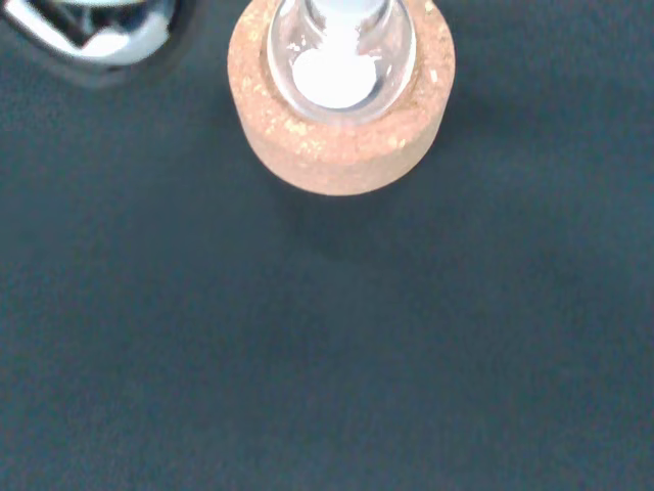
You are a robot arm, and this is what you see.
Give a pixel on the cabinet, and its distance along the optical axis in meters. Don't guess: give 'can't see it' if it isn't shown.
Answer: can't see it
Depth order question: does the surface at (x=482, y=40) come after the surface at (x=307, y=136) going away from the camera? Reply YES or NO.
Answer: YES
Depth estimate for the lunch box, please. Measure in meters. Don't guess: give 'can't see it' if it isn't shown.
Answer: can't see it
how far away is the surface at (x=326, y=140) from the camera in this shot
Measure in meters.
Answer: 0.208
Locate a flask with one point. Don't guess: give 'can't see it' if it isn't shown.
Answer: (x=337, y=73)
